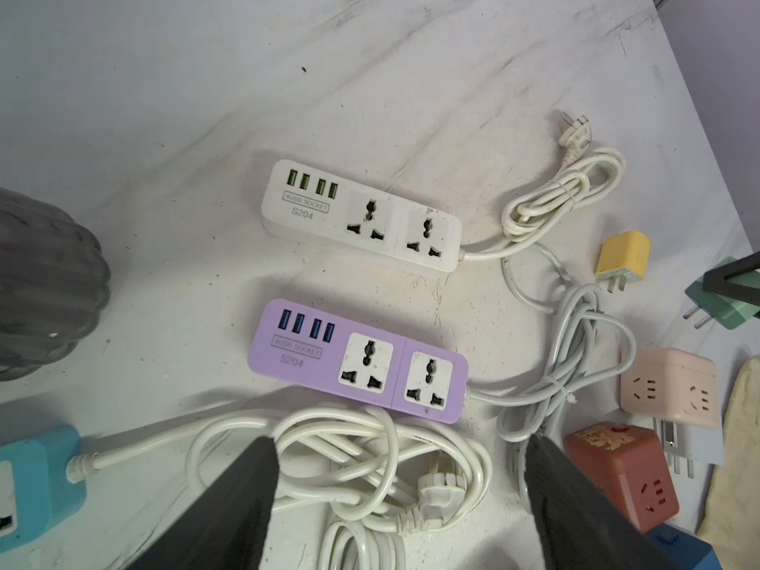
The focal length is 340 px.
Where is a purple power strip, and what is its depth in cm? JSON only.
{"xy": [357, 360], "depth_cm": 24.0}
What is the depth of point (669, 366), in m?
0.303
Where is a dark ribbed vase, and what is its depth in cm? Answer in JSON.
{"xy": [10, 290], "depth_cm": 15.6}
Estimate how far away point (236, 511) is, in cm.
7.3
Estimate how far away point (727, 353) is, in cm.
40.1
